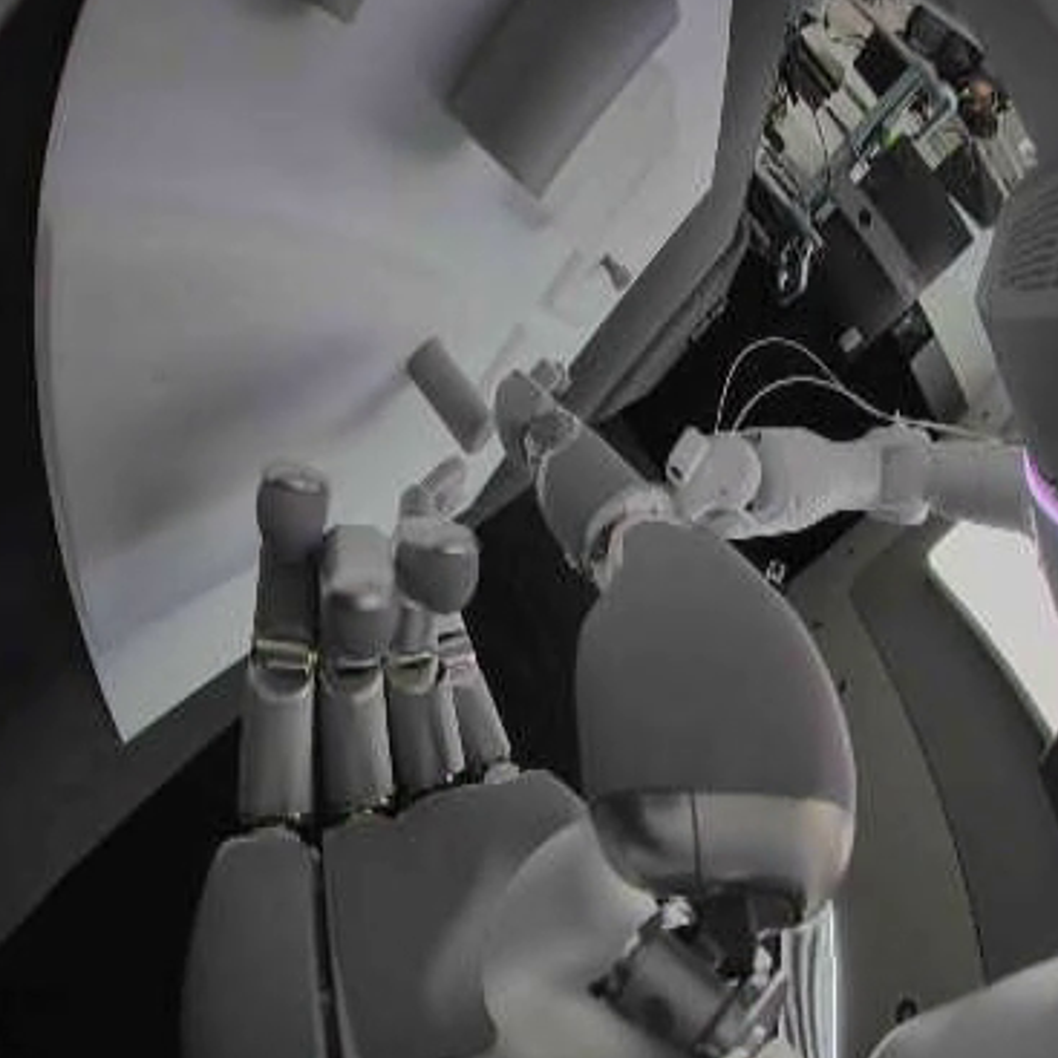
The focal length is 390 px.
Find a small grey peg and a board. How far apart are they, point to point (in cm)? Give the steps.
Small grey peg: pixel (448, 390), depth ≈ 13.5 cm
Board: pixel (217, 292), depth ≈ 6.0 cm
Gap across the image ≈ 3.9 cm
Depth gap = 13.5 − 6.0 = 7.5 cm
Straight-line distance = √(gap across the image² + depth gap²) = √(3.9² + 7.5²) = 8.5 cm
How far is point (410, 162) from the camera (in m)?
0.08
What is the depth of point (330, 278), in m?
0.09
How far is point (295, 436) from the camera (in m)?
0.12
